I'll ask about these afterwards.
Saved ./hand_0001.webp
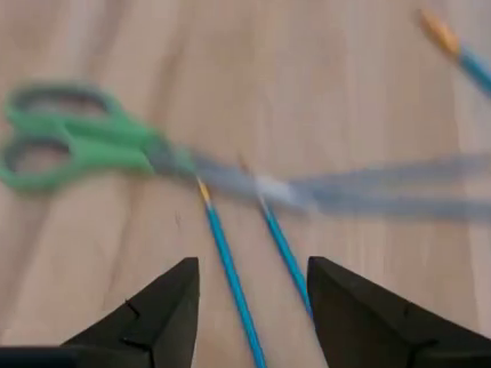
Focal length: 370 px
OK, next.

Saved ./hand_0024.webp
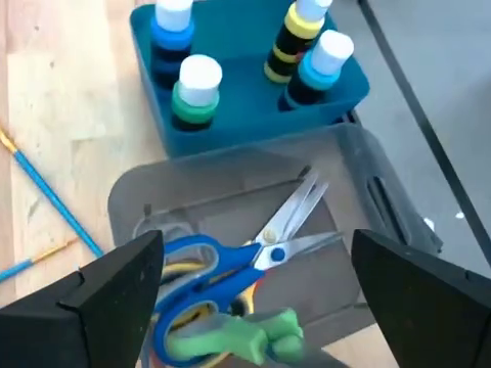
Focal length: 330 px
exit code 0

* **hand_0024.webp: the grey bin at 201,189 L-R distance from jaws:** left 3 centimeters
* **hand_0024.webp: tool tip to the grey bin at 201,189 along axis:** 18 centimeters
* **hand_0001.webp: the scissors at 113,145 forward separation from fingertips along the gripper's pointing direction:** 12 centimeters
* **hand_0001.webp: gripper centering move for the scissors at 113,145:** left 7 centimeters; up 1 centimeter
